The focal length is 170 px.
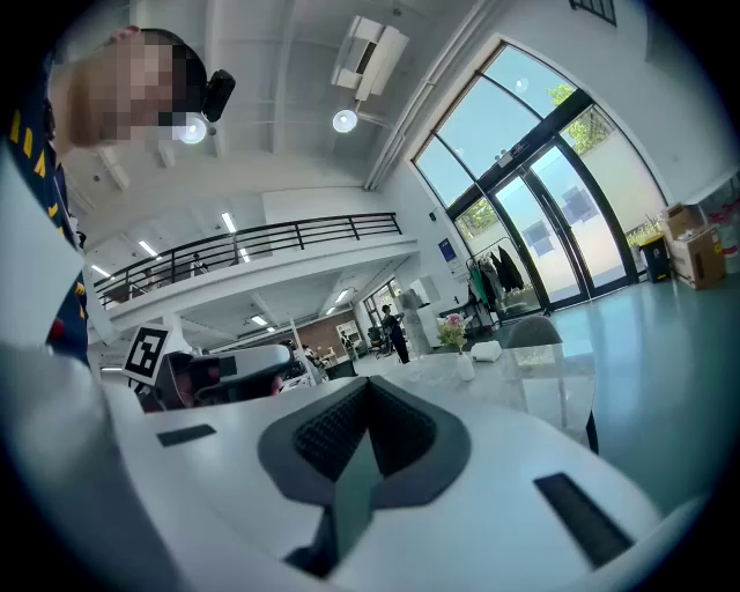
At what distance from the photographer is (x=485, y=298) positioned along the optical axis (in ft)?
9.290

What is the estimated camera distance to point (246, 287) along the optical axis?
8.349ft

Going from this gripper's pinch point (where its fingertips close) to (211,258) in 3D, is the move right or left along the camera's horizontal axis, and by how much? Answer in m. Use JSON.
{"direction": "left", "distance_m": 3.561}

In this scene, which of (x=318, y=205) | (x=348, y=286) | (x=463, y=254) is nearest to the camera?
(x=463, y=254)

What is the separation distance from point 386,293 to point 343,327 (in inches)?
85.21

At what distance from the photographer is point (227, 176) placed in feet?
10.001

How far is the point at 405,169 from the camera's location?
391.4 cm

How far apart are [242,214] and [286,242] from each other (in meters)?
2.196

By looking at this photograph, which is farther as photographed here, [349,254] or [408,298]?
[408,298]

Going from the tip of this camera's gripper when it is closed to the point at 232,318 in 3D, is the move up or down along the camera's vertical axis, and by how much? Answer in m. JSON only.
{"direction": "down", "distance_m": 0.695}

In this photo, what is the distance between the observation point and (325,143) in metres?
3.853

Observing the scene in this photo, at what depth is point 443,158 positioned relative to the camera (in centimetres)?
323.6

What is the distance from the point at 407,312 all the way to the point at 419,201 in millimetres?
2835

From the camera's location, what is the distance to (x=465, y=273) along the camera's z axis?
3376 millimetres

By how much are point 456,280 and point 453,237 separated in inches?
36.82

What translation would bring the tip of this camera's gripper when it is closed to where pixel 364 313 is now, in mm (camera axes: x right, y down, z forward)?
(-220, 761, 6627)

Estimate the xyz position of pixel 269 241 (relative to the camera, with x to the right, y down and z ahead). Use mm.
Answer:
(-2155, -1115, 3352)

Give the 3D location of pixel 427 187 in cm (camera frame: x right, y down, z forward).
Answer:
(135.8, -252.7, 370.7)

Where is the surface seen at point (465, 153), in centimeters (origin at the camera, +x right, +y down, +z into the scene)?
(195.6, -289.1, 276.0)

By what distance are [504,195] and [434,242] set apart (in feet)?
5.885

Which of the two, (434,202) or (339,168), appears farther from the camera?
(339,168)

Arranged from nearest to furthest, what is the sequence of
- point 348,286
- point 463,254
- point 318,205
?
point 463,254 < point 318,205 < point 348,286

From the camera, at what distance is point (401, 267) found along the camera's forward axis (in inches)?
202.57

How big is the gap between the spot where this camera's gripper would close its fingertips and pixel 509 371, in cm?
78.5

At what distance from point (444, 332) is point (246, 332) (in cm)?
753.9

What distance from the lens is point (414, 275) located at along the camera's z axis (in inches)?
187.52
